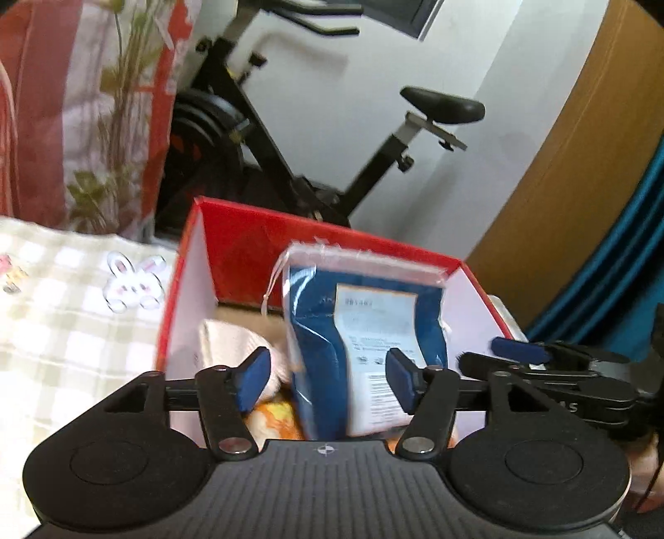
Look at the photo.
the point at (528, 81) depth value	58.5 centimeters
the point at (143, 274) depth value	29.4 centimeters
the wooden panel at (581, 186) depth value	47.0 centimeters
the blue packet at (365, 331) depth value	23.6 centimeters
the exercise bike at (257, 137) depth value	79.4 centimeters
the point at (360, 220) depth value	121.0 centimeters
